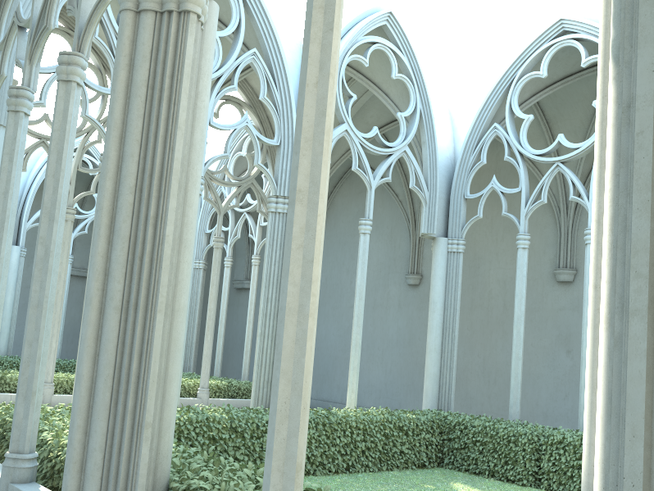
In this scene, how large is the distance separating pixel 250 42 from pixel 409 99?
3503 mm

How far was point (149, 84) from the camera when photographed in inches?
180

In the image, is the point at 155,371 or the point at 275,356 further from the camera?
the point at 155,371

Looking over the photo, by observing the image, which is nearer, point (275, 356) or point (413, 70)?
point (275, 356)

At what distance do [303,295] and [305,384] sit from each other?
1.31 ft

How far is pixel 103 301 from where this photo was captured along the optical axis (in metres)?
4.41

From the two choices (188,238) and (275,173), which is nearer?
(188,238)

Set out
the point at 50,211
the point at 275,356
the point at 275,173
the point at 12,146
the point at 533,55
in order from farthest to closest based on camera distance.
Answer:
1. the point at 533,55
2. the point at 275,173
3. the point at 12,146
4. the point at 50,211
5. the point at 275,356

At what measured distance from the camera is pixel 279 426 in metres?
3.20

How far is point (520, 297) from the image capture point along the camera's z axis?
12.3 m

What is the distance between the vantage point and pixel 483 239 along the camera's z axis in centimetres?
1836

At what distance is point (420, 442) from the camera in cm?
1151

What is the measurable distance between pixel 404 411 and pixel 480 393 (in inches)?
254

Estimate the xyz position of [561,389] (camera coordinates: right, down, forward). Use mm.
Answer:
(5215, 3205, 16044)

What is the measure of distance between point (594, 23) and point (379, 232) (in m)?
10.2

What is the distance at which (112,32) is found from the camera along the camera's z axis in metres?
9.45

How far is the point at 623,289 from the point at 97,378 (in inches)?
130

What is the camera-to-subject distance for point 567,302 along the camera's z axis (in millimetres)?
16296

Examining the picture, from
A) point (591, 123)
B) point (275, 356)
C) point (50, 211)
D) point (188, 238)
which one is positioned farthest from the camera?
point (591, 123)

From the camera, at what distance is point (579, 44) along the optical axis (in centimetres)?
1226

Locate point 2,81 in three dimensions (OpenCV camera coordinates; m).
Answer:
(-3.55, -1.79, 8.01)

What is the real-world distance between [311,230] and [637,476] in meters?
1.90

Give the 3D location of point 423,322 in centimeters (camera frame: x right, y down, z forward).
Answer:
(258, 207, 1942)
